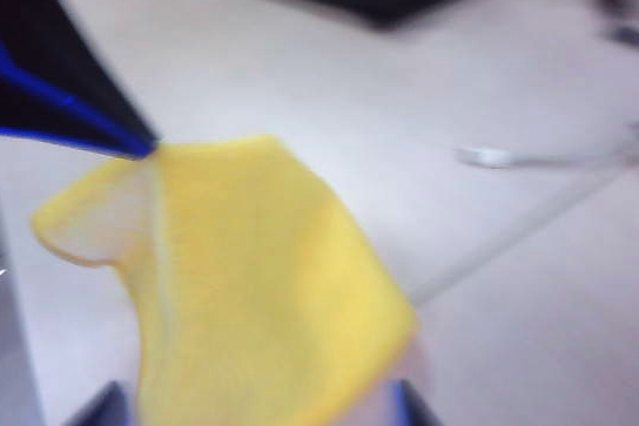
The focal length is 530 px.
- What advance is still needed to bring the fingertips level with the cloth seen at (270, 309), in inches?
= 5.4
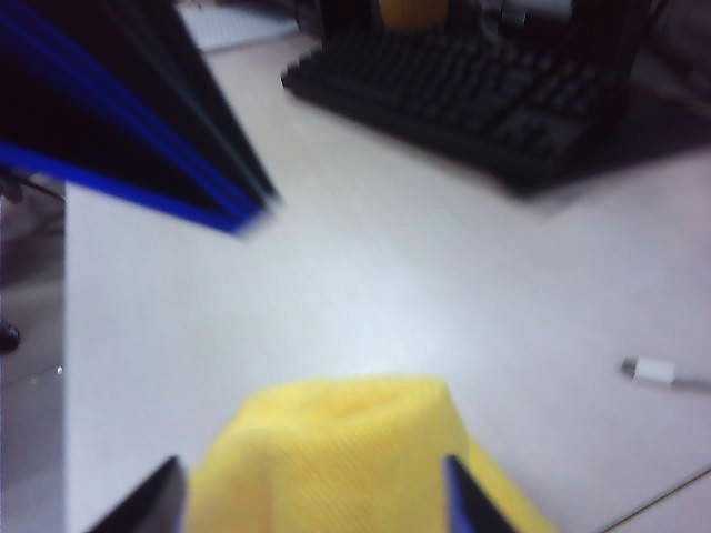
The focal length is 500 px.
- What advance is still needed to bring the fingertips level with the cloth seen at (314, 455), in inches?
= 1.8
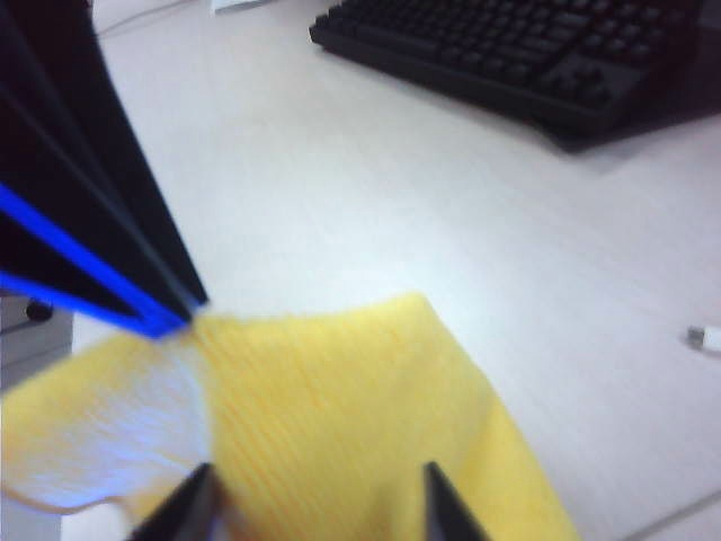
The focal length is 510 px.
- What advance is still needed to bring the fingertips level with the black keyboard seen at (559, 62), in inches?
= 14.8
